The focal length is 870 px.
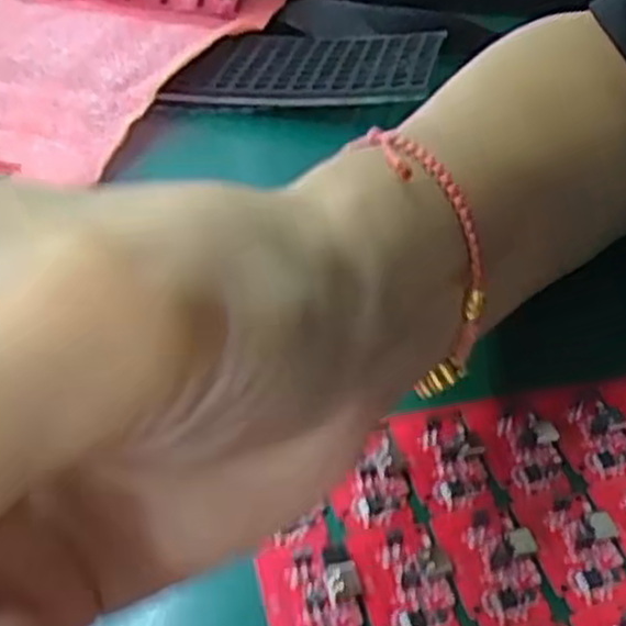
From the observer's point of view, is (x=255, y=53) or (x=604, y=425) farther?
(x=255, y=53)

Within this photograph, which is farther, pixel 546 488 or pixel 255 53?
pixel 255 53

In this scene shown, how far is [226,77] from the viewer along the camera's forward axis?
41.8 centimetres

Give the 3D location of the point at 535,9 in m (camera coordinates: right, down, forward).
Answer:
(0.135, -0.181, 0.530)

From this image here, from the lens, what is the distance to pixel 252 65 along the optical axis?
1.421 ft

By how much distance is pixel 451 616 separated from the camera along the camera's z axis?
192mm

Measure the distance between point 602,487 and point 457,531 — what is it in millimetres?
44

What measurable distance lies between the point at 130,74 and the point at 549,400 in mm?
254

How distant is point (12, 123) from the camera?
0.391 meters

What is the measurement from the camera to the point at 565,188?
0.895 ft

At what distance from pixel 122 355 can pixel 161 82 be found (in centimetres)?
32.6

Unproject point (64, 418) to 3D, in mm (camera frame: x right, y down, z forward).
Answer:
(-26, 11, 94)

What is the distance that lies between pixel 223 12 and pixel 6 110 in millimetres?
146

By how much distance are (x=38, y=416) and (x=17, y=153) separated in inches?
11.88

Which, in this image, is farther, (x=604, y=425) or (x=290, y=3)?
(x=290, y=3)

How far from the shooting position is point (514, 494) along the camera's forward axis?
0.222 m

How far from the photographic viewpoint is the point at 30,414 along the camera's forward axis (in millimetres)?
92

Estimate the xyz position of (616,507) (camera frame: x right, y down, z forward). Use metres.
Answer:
(0.080, 0.051, 0.218)

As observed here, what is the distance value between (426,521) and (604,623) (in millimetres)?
50

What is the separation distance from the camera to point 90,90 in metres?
0.400

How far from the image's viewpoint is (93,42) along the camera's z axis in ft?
1.403
